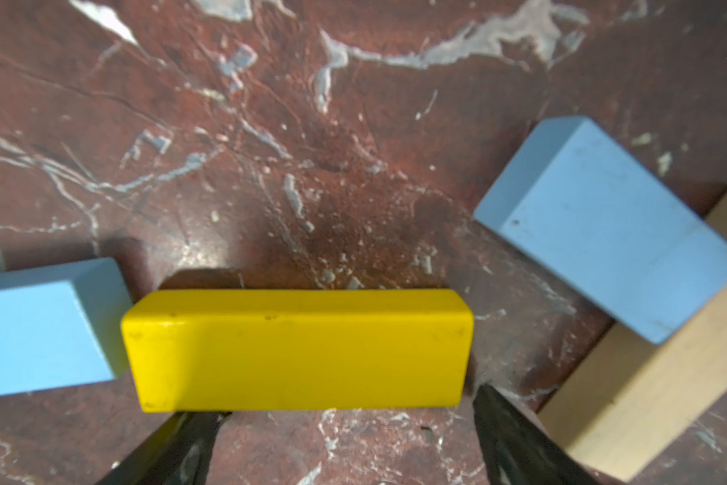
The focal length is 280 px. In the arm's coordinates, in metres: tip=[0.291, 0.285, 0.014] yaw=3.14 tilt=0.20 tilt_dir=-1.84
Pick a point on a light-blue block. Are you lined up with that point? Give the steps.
Light-blue block: at (578, 206)
Going straight down, the gripper lands at: (346, 392)
Gap right in the image ≈ 0.053 m
Gap up in the image ≈ 0.064 m
Image right, in the arm's axes = (cos(yaw), sin(yaw)) = (cos(3.14), sin(3.14)) = (-1.000, 0.002)
Image up, in the arm's axes = (-sin(yaw), cos(yaw)) = (-0.002, -1.000)
Move = gap right × image right + gap up × image up = 0.053 × (-1.000, 0.002) + 0.064 × (-0.002, -1.000) = (-0.053, -0.064) m
Goal = tip + move = (0.291, 0.285) + (-0.053, -0.064) = (0.238, 0.221) m
Length of the move = √((-0.053)² + (-0.064)²) = 0.083 m
Lined up (within 0.02 m)? 0.083 ≥ 0.02, so no
